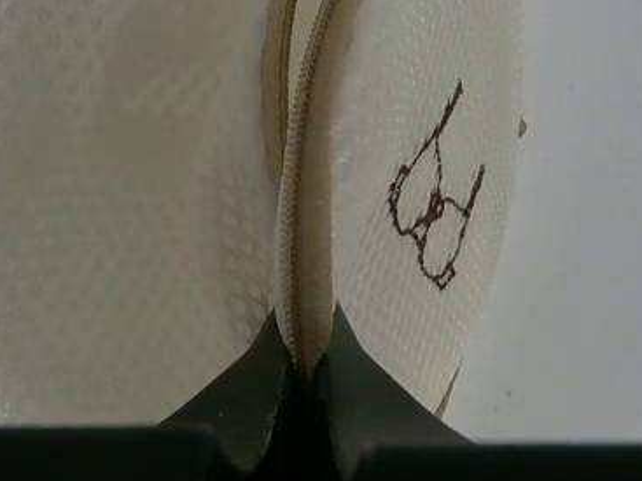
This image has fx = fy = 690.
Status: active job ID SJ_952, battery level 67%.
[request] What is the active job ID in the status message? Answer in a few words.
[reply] SJ_952
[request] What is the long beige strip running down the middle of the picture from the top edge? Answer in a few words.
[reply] A zipper or zipped seam
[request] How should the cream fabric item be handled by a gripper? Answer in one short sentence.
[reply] Grip it gently and lift slowly so the soft fabric doesn't snag or tear.
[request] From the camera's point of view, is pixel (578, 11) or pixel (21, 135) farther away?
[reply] pixel (578, 11)
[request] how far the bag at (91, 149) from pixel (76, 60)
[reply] 2.0 centimetres
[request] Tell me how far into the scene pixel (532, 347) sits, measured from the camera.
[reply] 29.4 centimetres
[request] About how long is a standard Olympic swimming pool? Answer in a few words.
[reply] 50 metres
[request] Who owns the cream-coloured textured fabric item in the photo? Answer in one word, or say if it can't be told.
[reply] Unknown
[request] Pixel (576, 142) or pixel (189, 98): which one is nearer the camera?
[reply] pixel (189, 98)
